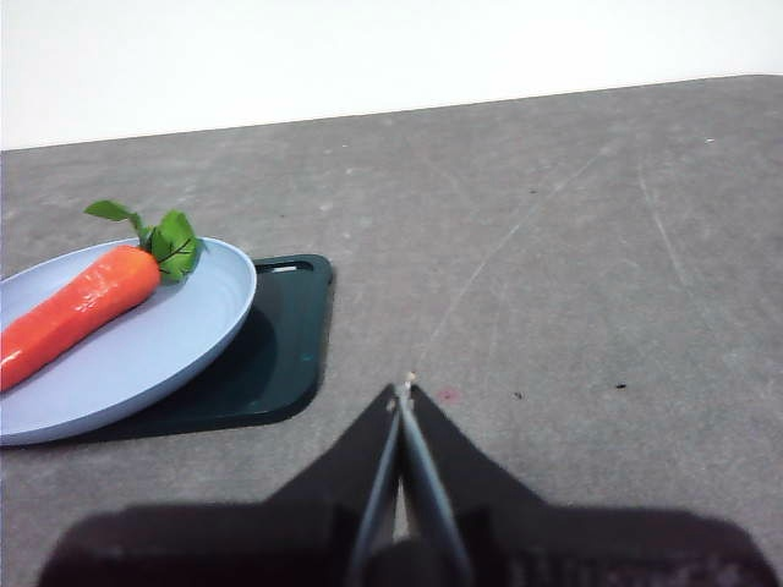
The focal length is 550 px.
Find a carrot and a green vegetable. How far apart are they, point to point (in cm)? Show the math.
Carrot: pixel (124, 278), depth ~ 35.4 cm
Green vegetable: pixel (169, 241), depth ~ 39.6 cm
Gap in the image plane ~ 3.0 cm
Depth gap = 39.6 - 35.4 = 4.2 cm
Distance = sqrt(gap in the image plane**2 + depth gap**2) = sqrt(3.0**2 + 4.2**2) = 5.2 cm
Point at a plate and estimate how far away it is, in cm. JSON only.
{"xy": [162, 343], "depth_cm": 34.2}
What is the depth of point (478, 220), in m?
0.454
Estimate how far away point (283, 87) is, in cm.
71.9
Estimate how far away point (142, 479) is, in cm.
26.9
